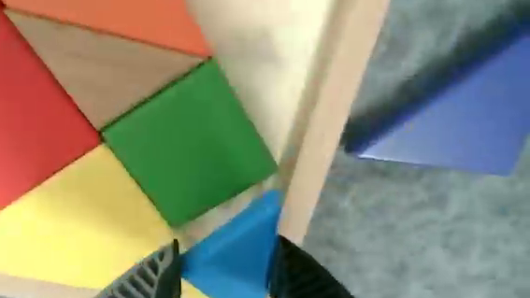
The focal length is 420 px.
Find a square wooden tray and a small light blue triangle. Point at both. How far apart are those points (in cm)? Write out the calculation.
Square wooden tray: at (320, 121), depth ≈ 10.9 cm
Small light blue triangle: at (236, 262), depth ≈ 12.0 cm
Difference in the image plane ≈ 4.3 cm
Depth difference = 12.0 - 10.9 = 1.1 cm
Distance = √(difference in the image plane² + depth difference²) = √(4.3² + 1.1²) = 4.4 cm
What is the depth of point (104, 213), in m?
0.124
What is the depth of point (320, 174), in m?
0.116
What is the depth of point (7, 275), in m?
0.133
